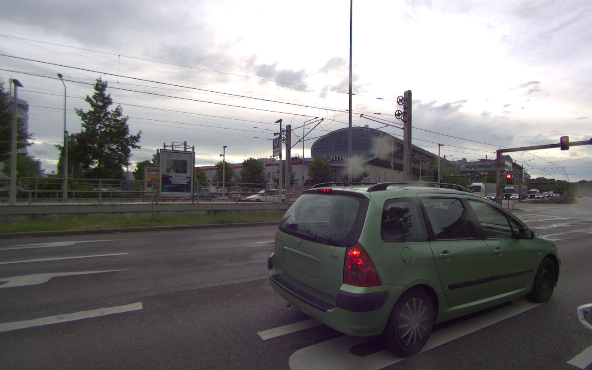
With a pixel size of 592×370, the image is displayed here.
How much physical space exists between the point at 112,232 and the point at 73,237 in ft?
3.30

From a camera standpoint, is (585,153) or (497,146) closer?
(585,153)

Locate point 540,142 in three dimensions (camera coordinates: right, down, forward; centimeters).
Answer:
(2015, -355, 2527)

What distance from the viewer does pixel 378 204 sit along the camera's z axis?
2806mm

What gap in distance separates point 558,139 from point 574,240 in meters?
20.1

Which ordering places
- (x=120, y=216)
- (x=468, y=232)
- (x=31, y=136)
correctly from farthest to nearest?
(x=31, y=136)
(x=120, y=216)
(x=468, y=232)

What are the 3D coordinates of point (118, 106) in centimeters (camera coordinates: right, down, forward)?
(-1910, -826, 3234)

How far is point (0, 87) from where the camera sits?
27533mm

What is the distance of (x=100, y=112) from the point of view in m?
31.8

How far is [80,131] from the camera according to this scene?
28.9m

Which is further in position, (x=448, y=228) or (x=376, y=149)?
(x=376, y=149)

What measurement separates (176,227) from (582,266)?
10362 millimetres

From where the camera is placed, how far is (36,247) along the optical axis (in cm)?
669

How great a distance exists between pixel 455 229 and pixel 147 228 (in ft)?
30.1

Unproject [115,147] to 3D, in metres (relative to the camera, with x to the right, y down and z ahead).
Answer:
(-18.94, -3.92, 31.47)

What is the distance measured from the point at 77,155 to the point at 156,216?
24.8 m

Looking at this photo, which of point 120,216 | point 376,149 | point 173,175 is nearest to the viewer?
point 120,216

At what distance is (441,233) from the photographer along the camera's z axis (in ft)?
11.2

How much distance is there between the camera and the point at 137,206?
11856 mm

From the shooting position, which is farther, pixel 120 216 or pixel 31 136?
pixel 31 136

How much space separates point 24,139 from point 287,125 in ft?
83.0

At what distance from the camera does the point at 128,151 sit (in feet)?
104

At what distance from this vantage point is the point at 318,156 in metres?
73.9
